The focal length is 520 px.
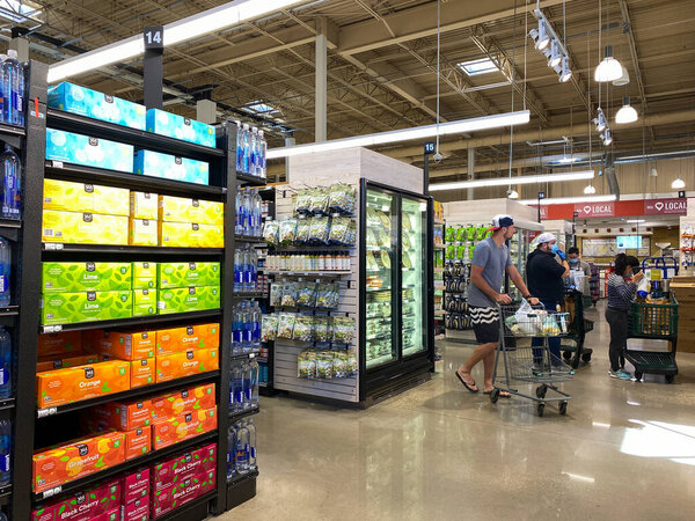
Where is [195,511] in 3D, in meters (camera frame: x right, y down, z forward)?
(-0.89, 1.46, 3.04)

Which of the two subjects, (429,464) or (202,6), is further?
(202,6)

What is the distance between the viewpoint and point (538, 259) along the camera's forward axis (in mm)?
6559

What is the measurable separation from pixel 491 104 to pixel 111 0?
1044 cm

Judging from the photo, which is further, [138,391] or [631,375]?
[631,375]

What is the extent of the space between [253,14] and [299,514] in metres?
3.92

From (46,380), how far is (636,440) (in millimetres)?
4411

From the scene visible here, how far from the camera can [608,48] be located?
19.9 ft

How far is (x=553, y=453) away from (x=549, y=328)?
4.49ft

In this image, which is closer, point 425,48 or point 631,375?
point 631,375

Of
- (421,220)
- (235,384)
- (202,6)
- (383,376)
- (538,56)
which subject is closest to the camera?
(235,384)

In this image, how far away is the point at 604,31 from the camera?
1011cm

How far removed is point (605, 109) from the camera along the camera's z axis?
1535 cm

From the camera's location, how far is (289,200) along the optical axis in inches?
229

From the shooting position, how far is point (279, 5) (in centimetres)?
430

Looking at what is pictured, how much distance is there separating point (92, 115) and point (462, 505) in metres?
3.06

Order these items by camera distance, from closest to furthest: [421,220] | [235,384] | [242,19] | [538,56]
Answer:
1. [235,384]
2. [242,19]
3. [421,220]
4. [538,56]

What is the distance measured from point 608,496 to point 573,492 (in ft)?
0.68

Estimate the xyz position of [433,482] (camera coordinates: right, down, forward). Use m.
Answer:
(0.59, 1.51, 3.57)

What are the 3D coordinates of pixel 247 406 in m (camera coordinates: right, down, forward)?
(-0.67, 0.97, 3.47)

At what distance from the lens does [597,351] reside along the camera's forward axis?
28.5 ft

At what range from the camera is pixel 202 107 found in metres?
11.9

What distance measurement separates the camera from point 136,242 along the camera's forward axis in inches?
111
